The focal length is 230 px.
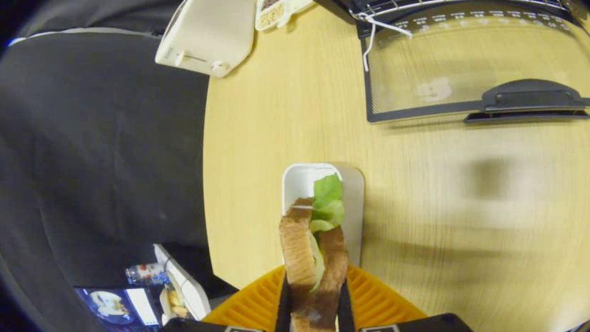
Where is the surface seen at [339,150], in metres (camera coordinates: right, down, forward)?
(0.048, -0.020, 0.250)

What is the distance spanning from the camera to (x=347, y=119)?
245 mm

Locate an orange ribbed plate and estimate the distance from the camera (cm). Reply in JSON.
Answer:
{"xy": [379, 305], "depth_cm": 8.1}

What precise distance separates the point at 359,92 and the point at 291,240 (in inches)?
7.82

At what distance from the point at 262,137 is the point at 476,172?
11.12 inches

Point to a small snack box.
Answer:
[274, 4]

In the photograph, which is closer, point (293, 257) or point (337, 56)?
point (293, 257)

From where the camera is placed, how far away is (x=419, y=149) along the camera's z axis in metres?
0.190

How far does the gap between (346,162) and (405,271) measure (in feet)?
0.473

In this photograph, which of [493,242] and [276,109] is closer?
[493,242]

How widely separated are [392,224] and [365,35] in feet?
0.741

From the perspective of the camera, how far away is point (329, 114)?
10.35 inches

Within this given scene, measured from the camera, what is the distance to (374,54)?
0.690ft

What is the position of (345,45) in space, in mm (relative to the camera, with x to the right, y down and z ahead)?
(60, -178, 252)

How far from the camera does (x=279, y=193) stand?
12.11 inches

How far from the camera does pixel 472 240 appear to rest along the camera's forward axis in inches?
5.67

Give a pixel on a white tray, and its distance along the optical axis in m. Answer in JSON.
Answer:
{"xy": [303, 181], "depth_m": 0.266}

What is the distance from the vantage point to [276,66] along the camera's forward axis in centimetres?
33.6

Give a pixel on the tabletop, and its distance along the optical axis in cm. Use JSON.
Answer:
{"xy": [495, 215], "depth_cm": 13.4}

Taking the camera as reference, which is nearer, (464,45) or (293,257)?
(293,257)

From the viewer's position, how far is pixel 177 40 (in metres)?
0.270

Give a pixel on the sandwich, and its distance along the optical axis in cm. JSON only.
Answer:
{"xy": [314, 272], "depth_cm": 10.8}
